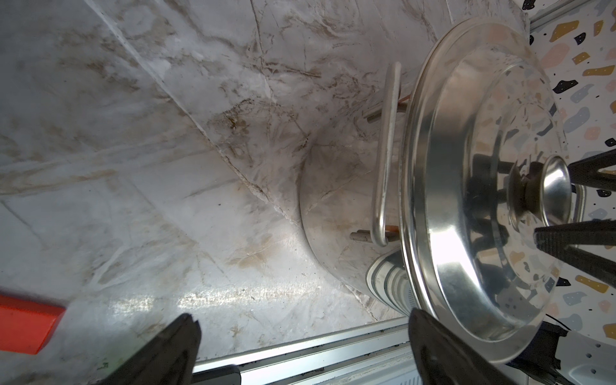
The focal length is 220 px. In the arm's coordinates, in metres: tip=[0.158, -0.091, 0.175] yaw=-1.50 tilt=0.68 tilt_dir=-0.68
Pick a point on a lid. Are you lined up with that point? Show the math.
Lid: pixel (486, 185)
Where the gripper would land, going straight down: (232, 249)
Gap right in the image: about 0.127 m
Gap up in the image: about 0.059 m
Image right, in the arm's axes = (cos(yaw), sin(yaw)) = (cos(-1.50), sin(-1.50)) = (0.071, -0.997)
Image up, in the arm's axes = (-sin(yaw), cos(yaw)) = (0.997, 0.071)
Move = gap right * image right + gap up * image up = 0.127 * (0.071, -0.997) + 0.059 * (0.997, 0.071) = (0.068, -0.122) m
Target = tip + move = (0.158, -0.091) + (0.068, -0.122) = (0.226, -0.213) m
Distance to move = sqrt(0.068^2 + (-0.122)^2) = 0.140 m
Lined up (within 0.02 m)? 0.140 >= 0.02, so no
